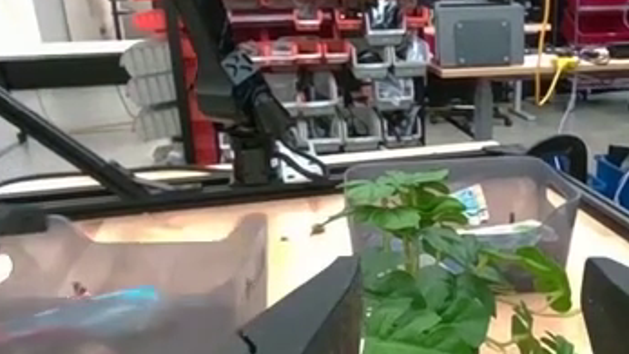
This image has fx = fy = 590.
From where the picture was taken, point (x=495, y=264) is about 0.37 m away.
The distance between the camera and point (x=316, y=2) comes out to 2.37 m.
The distance of point (x=316, y=2) from point (x=323, y=108) is about 0.42 m.
Comparing point (x=66, y=84) with point (x=323, y=108), the object at greater depth is point (x=66, y=84).
The camera depth at point (x=294, y=340) is 0.07 m.
Of the pair point (x=410, y=71) and point (x=69, y=253), the one farther out is point (x=410, y=71).
Between point (x=410, y=71) and point (x=69, y=253), the distance is 1.94 m.
